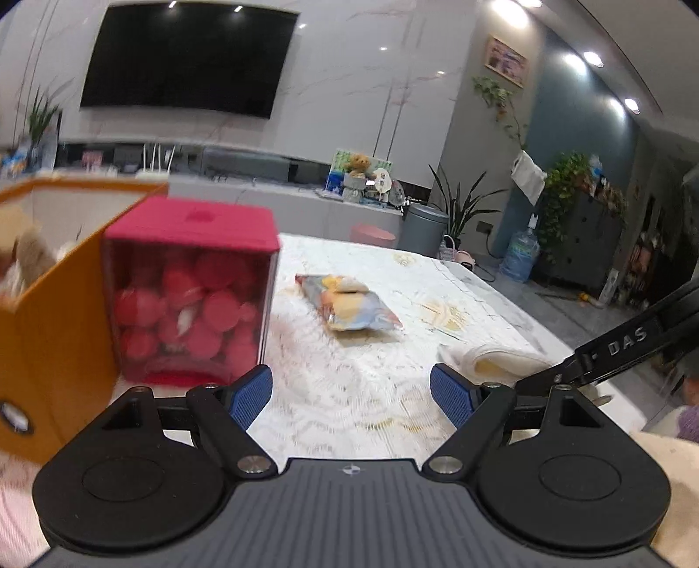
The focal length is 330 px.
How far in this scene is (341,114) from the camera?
1707mm

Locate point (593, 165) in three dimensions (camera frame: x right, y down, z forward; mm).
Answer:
(2279, -1205, 2282)

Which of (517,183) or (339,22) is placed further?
(517,183)

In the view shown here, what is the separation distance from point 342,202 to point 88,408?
1686 mm

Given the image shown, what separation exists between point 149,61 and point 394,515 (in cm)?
197.6

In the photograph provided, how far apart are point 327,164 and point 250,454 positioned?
1948 mm

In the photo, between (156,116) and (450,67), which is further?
(450,67)

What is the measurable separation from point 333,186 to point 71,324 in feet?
6.118

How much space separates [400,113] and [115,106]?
1.680 m

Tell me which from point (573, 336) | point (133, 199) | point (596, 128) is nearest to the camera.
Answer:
point (133, 199)

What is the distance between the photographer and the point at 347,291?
351 millimetres

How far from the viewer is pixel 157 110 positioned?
1367 millimetres

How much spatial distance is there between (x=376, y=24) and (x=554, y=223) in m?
2.057

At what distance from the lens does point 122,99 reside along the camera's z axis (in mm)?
1195

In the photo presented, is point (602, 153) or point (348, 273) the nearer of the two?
point (348, 273)

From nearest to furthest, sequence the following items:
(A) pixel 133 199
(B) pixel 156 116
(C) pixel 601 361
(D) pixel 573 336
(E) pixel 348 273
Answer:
1. (C) pixel 601 361
2. (A) pixel 133 199
3. (E) pixel 348 273
4. (B) pixel 156 116
5. (D) pixel 573 336

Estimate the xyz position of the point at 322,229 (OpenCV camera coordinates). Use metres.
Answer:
(-0.154, -0.347, 1.746)

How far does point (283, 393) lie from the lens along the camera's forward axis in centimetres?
23.8

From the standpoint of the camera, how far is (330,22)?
1.402 meters

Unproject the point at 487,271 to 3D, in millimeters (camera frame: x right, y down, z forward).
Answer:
(1043, -166, 2354)

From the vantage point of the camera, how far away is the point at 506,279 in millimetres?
2317

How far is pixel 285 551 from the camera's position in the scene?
4.2cm

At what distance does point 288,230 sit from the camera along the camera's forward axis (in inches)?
66.60
